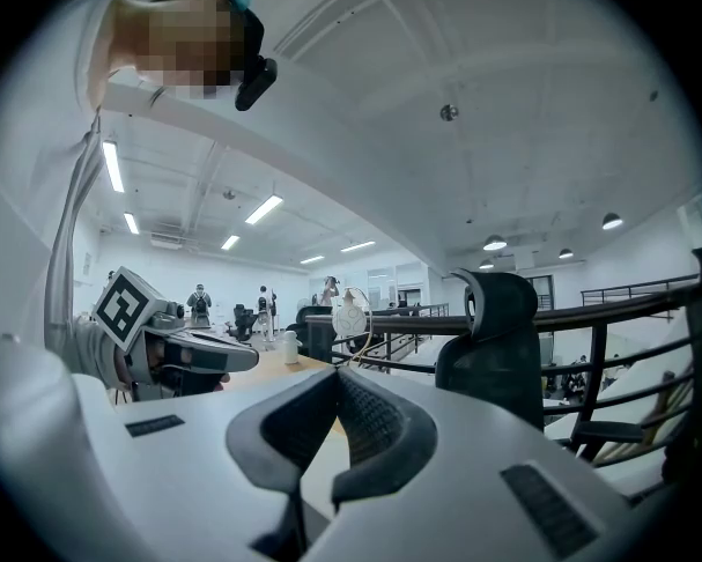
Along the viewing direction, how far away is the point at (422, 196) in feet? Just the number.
10.9
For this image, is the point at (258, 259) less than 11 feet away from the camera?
No.
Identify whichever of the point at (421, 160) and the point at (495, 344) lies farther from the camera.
point at (421, 160)
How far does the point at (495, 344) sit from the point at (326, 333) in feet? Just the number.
3.1
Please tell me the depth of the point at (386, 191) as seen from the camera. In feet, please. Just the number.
7.6
